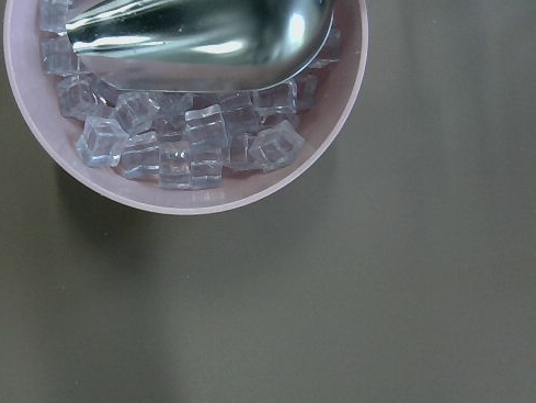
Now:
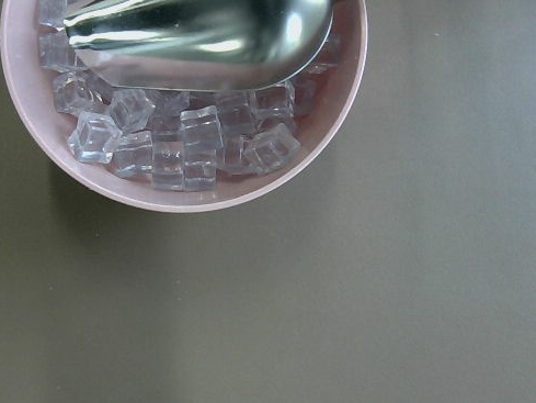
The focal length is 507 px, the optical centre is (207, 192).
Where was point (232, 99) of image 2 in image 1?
[235, 97]
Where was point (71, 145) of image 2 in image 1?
[79, 149]
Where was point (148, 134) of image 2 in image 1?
[154, 135]
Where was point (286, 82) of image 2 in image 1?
[289, 81]
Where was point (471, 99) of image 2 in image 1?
[469, 85]
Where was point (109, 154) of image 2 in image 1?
[116, 156]
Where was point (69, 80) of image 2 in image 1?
[73, 84]
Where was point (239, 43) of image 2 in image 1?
[241, 44]
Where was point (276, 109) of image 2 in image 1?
[280, 107]
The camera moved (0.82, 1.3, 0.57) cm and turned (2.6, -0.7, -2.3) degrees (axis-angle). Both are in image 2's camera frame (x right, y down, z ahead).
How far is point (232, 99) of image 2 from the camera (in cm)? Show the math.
Match in image 1: (235, 97)
Lens distortion: small
With the camera's turn undone = (235, 97) rotated by (-2.6, 0.7, 2.3) degrees = (244, 122)
Disparity in y = 122 - 99 = 23 px
Pixels from centre = 122 - 192 = -70 px
Depth = (focal length · move down - pixels from centre · move ahead) / disparity = (507 · 1.3 - (-70) · 0.57) / 23 = (659.1 - (-39.9)) / 23 = 699 / 23 = 30.4 cm
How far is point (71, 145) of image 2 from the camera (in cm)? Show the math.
Match in image 1: (79, 149)
Lens distortion: small
With the camera's turn undone = (79, 149) rotated by (-2.6, 0.7, 2.3) degrees = (87, 167)
Disparity in y = 167 - 145 = 22 px
Pixels from centre = 167 - 192 = -25 px
Depth = (focal length · move down - pixels from centre · move ahead) / disparity = (507 · 1.3 - (-25) · 0.57) / 22 = (659.1 - (-14.25)) / 22 = 673.35 / 22 = 30.6 cm
